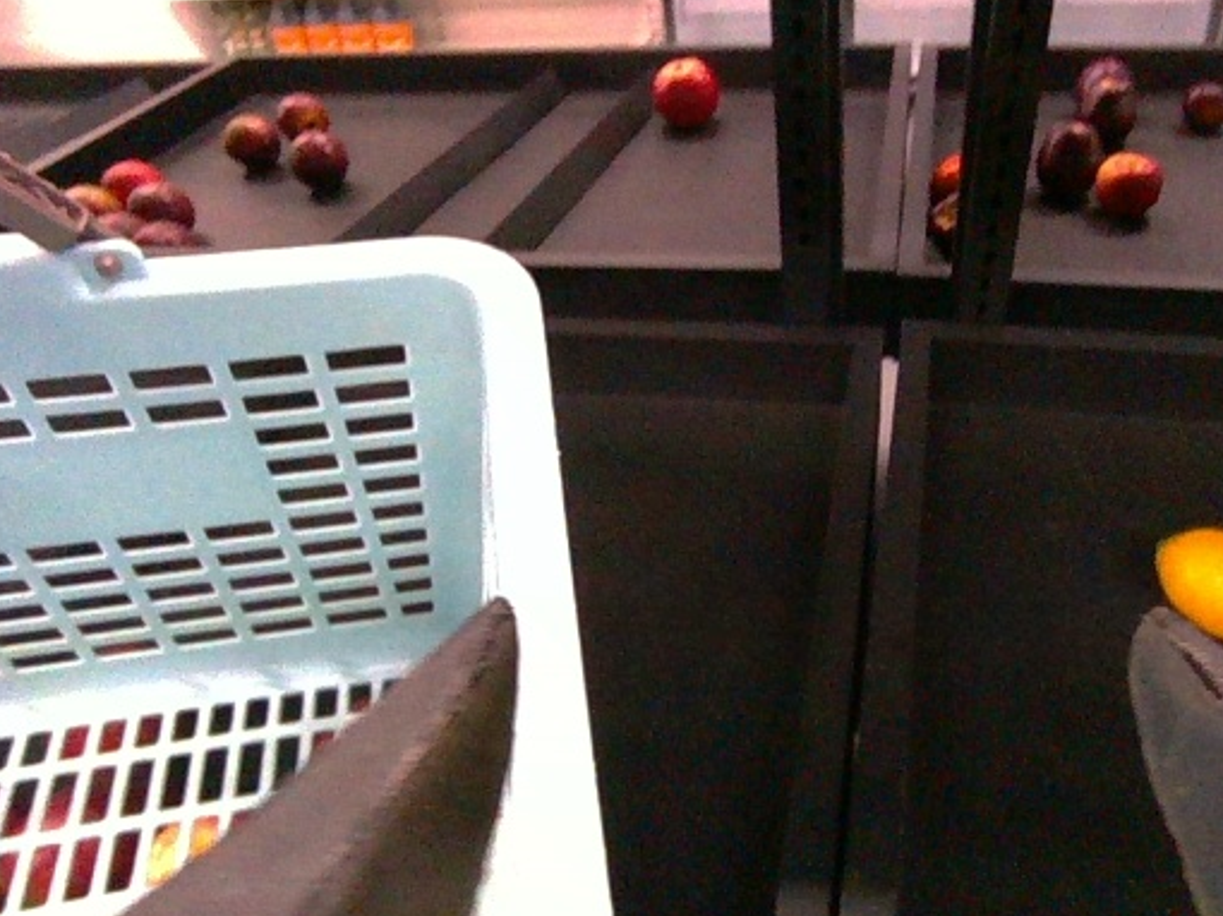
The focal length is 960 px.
A string stretched from the red apple seen at (684, 89) to the basket seen at (269, 466) would measure 1.154m.
For the red apple seen at (684, 89), the width is 0.095m.
Between the basket and the red apple seen at (684, 89), the nearer to the camera turns out to be the basket.
